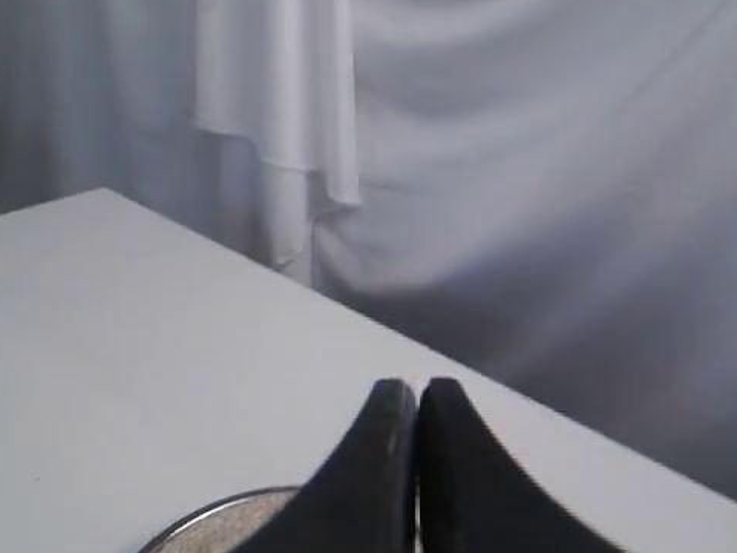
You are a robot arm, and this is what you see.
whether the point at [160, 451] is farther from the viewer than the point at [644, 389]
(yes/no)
No.
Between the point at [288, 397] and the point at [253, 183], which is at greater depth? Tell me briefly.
That's the point at [253, 183].
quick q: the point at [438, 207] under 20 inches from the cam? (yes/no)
No.
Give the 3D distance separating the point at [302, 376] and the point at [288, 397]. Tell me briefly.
Just about 1.4 inches.
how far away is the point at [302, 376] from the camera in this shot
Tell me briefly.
29.0 inches or so.
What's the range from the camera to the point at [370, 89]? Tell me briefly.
About 37.0 inches.
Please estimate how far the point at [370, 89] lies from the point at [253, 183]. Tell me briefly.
Around 8.8 inches.
